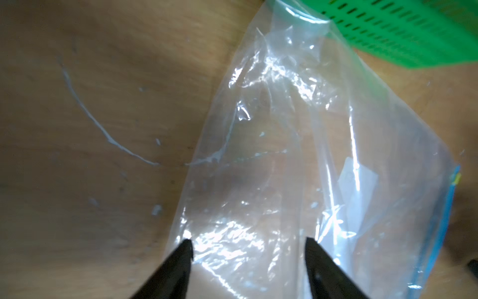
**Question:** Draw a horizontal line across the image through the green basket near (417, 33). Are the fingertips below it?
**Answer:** yes

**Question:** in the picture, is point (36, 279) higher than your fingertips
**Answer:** no

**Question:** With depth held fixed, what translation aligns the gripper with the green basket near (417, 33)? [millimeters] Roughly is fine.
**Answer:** right: 126 / up: 105

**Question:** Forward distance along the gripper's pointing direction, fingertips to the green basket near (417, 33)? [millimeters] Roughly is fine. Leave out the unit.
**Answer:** 83

